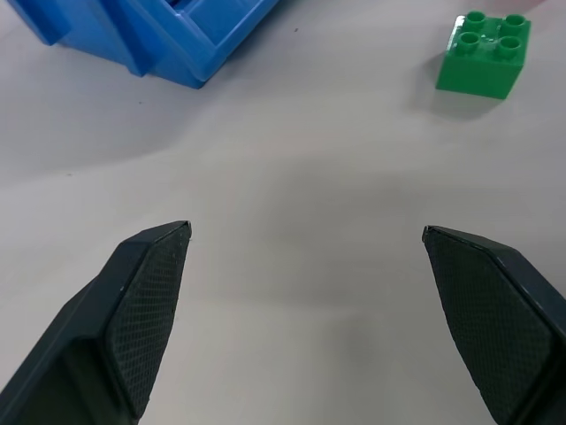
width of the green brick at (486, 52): 3.3 cm
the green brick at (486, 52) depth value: 15.8 cm
